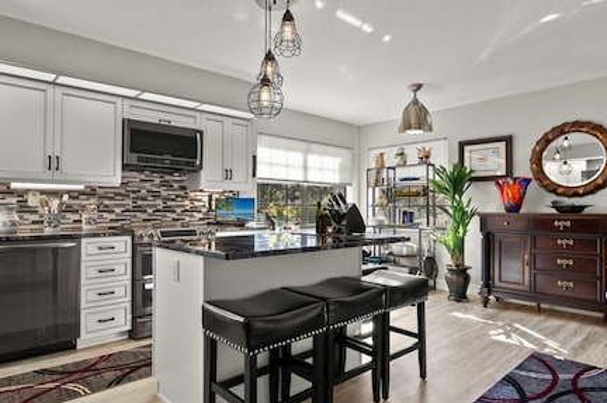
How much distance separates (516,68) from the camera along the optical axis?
4.10 m

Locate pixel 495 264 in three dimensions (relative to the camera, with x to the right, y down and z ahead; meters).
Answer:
(2.20, 0.73, 4.65)

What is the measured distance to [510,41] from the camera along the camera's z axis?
348 cm

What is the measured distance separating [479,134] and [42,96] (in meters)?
4.83

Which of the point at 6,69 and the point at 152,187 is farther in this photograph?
the point at 152,187

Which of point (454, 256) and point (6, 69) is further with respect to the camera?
point (454, 256)

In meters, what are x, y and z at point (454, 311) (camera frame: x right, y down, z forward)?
(1.68, 1.22, 4.48)

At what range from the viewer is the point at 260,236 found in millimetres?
2863

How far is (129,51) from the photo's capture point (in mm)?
3848

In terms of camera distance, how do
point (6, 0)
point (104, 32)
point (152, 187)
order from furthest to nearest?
point (152, 187)
point (104, 32)
point (6, 0)

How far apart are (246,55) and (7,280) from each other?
269 cm

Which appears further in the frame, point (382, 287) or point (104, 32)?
point (104, 32)

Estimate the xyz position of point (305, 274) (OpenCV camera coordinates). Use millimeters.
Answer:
(14, 456, 2511)

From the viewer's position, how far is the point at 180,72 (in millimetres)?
4215

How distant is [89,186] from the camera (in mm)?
3697

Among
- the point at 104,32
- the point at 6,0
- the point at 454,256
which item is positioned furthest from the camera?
the point at 454,256

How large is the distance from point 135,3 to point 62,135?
1.28 m

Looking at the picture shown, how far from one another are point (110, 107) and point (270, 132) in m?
2.21

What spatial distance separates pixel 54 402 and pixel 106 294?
3.66 feet

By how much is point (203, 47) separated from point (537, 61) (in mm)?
3151

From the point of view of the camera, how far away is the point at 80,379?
2.67m

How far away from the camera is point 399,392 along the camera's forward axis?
2.50m

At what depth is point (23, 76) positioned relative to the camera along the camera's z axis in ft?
10.5
